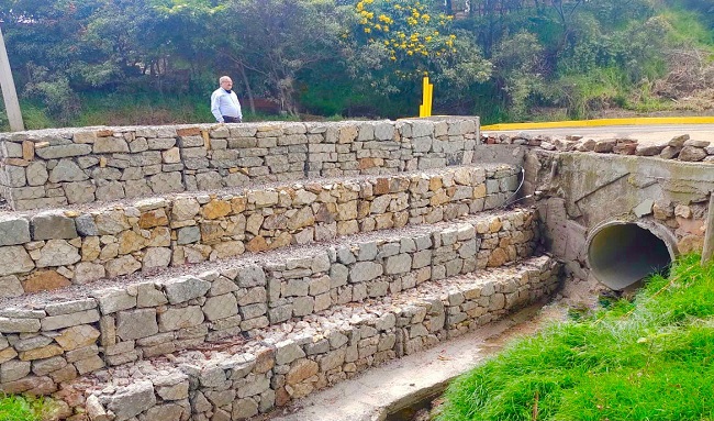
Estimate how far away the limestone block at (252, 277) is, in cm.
673.4
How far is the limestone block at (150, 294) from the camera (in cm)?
603.1
